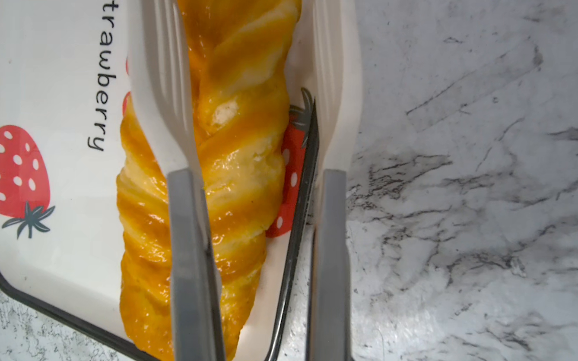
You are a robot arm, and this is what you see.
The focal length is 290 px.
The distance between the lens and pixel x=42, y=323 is 9 in.
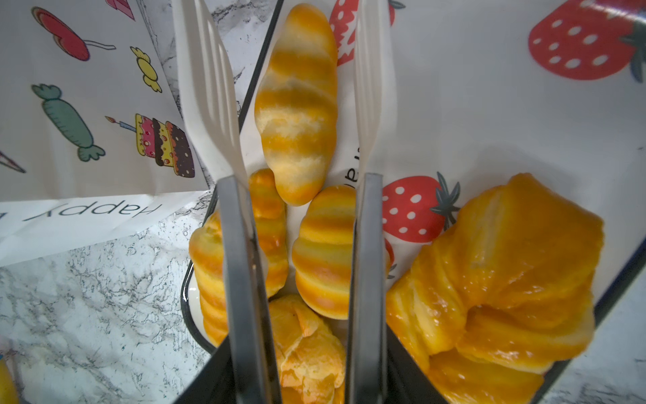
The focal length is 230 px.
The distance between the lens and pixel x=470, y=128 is 6 in.
